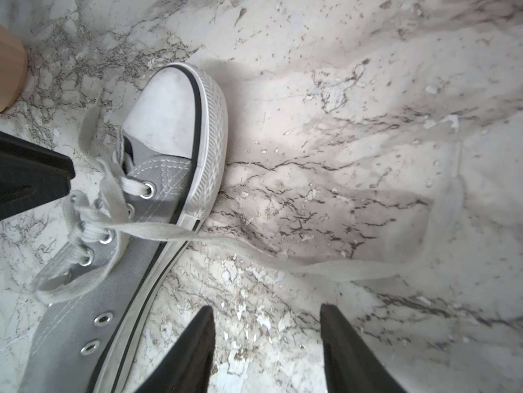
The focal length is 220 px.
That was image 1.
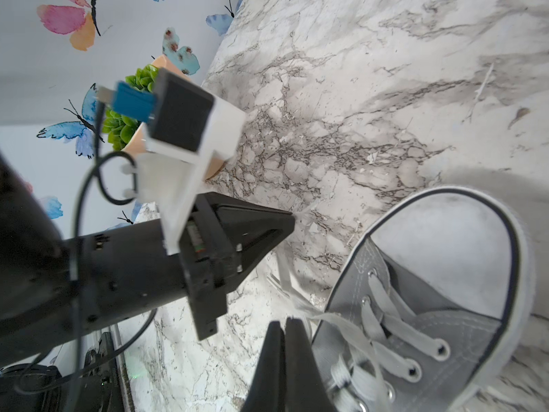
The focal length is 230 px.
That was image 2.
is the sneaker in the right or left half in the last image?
right
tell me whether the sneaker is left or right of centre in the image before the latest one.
left
